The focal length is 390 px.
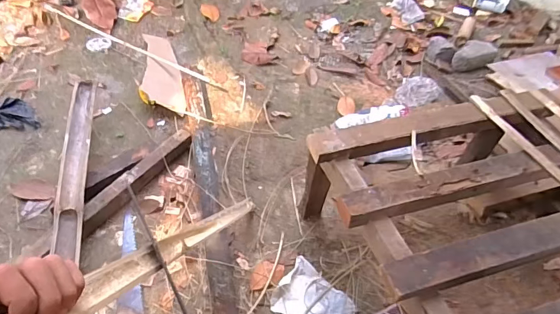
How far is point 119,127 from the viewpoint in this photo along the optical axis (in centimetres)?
127.9

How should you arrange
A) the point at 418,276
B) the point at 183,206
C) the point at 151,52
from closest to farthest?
the point at 418,276 < the point at 183,206 < the point at 151,52

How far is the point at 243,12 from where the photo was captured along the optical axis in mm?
1803

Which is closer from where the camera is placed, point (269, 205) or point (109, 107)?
point (269, 205)

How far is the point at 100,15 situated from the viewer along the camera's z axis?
171.5 cm

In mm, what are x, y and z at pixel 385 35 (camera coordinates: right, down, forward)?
(429, -499, 1719)

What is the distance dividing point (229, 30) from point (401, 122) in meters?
1.007

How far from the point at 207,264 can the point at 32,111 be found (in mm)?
865

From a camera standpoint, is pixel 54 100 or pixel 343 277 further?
pixel 54 100

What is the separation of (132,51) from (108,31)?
0.187m

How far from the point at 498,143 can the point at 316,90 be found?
0.606 metres

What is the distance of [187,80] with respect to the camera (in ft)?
4.595

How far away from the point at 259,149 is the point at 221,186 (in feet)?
0.652

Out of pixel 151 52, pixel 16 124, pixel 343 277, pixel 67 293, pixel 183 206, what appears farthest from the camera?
pixel 151 52

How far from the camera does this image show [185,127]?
1.246 metres

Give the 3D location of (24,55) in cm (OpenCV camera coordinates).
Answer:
(-101.4, -40.2, 150.3)

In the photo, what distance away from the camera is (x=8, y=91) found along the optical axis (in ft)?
4.401

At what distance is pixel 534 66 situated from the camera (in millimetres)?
1475

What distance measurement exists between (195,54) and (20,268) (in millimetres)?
1428

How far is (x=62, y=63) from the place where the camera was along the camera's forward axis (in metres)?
1.496

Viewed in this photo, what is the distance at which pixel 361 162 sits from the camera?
4.001ft

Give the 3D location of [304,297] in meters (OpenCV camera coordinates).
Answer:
(0.056, 0.337, 0.927)
